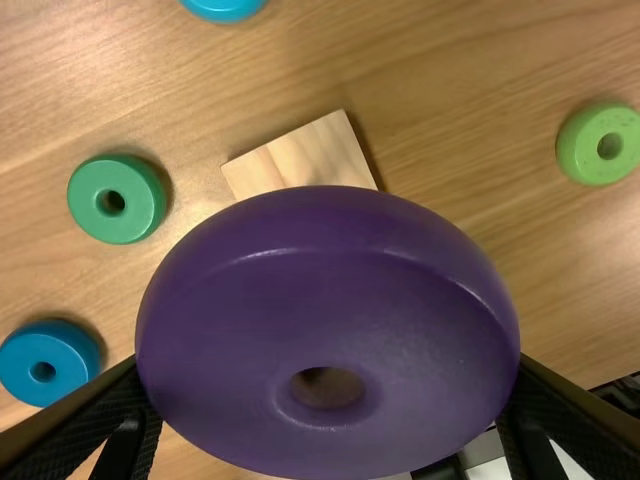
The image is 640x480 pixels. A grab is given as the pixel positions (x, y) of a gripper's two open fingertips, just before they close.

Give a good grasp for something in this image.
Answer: [[89, 139], [155, 249]]

